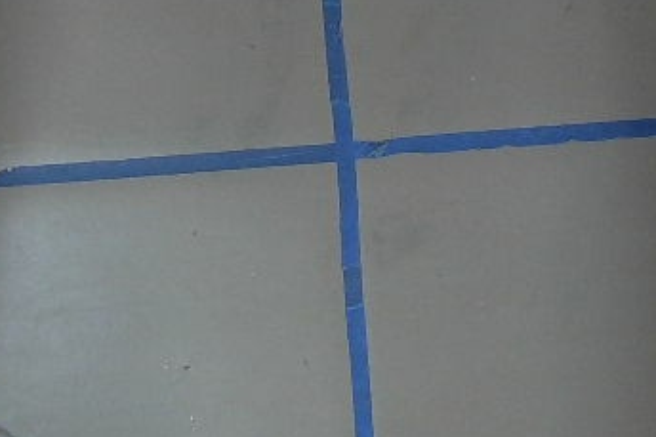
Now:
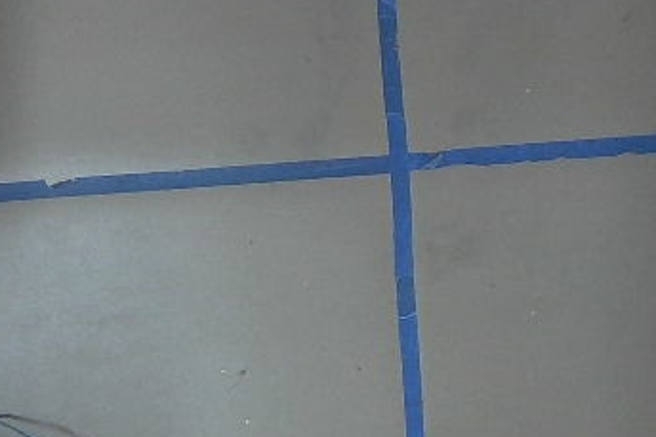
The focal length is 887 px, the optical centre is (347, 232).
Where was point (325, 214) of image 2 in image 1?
[269, 204]
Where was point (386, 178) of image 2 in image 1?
[331, 167]
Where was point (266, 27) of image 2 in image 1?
[208, 13]
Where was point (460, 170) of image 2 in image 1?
[406, 159]
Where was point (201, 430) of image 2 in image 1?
[143, 428]
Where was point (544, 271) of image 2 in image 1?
[491, 260]
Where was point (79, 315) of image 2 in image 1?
[15, 310]
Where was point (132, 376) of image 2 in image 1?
[71, 373]
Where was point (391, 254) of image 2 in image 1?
[338, 244]
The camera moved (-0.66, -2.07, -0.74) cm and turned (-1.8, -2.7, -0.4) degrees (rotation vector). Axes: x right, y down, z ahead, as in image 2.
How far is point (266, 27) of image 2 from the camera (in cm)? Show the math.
Same point in image 1: (208, 13)
Lens distortion: small
Without the rotation = (208, 13) rotated by (1.8, 2.7, 0.4) degrees = (251, -16)
Shift in y = -16 − 27 = -43 px
Pixels from centre = -16 − 232 = -248 px
Depth = (focal length × move down − pixels from centre × move ahead) ÷ shift = (887 × (-2.07) − (-248) × (-0.74)) ÷ (-43) = (-1836.09 − 183.52) ÷ (-43) = -2019.61 ÷ (-43) = 47.0 cm
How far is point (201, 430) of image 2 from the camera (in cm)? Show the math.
Same point in image 1: (143, 428)
Lens distortion: small
Without the rotation = (143, 428) rotated by (1.8, 2.7, 0.4) degrees = (186, 396)
Shift in y = 396 − 430 = -34 px
Pixels from centre = 396 − 232 = 164 px
Depth = (focal length × move down − pixels from centre × move ahead) ÷ shift = (887 × (-2.07) − 164 × (-0.74)) ÷ (-34) = (-1836.09 − (-121.36)) ÷ (-34) = -1714.73 ÷ (-34) = 50.4 cm
